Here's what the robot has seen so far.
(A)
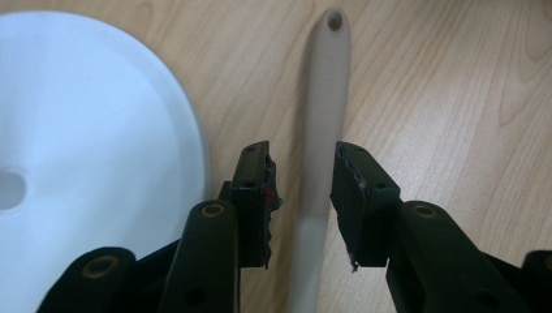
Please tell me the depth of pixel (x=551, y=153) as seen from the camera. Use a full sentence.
From where the picture was taken, pixel (x=551, y=153) is about 0.15 meters away.
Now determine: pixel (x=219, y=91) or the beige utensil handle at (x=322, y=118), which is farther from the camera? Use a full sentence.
Of pixel (x=219, y=91) and the beige utensil handle at (x=322, y=118), the one with the larger depth is pixel (x=219, y=91).
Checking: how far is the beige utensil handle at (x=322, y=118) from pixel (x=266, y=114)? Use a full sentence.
The distance from the beige utensil handle at (x=322, y=118) to pixel (x=266, y=114) is 0.04 meters.
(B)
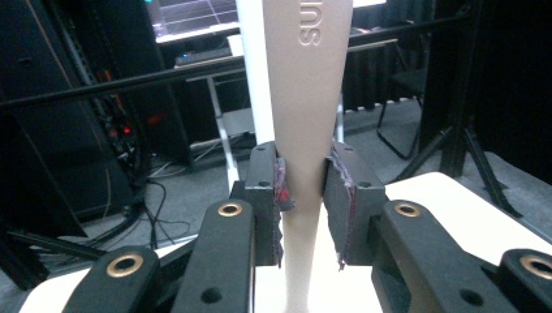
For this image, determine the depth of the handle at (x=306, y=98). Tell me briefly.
The handle at (x=306, y=98) is at a depth of 0.08 meters.
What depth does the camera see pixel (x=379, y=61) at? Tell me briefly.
Pixel (x=379, y=61) appears at a camera distance of 2.27 meters.
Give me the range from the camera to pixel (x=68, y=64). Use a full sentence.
From where the picture was taken, pixel (x=68, y=64) is about 1.22 meters away.
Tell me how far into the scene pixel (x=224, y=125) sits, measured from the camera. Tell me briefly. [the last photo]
Pixel (x=224, y=125) is at a depth of 1.68 meters.
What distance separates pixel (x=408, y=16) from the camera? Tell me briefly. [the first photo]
Pixel (x=408, y=16) is at a depth of 0.17 meters.
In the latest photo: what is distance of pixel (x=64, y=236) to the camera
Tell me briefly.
Measured from the camera, pixel (x=64, y=236) is 1.51 meters away.
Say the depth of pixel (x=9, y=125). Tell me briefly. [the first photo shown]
Pixel (x=9, y=125) appears at a camera distance of 0.16 meters.
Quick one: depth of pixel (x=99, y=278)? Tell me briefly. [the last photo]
Looking through the camera, pixel (x=99, y=278) is about 0.05 meters away.
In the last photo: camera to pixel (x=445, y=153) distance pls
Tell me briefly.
Pixel (x=445, y=153) sits 1.51 meters from the camera.
